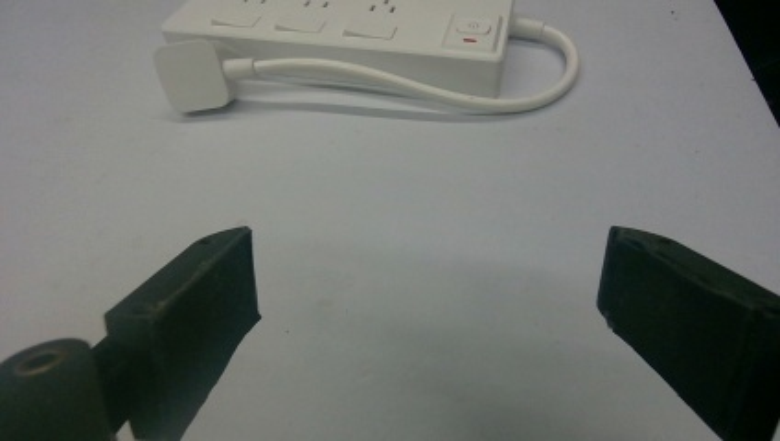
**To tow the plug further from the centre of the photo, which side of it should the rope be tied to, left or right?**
left

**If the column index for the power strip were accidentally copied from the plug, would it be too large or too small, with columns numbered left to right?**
too small

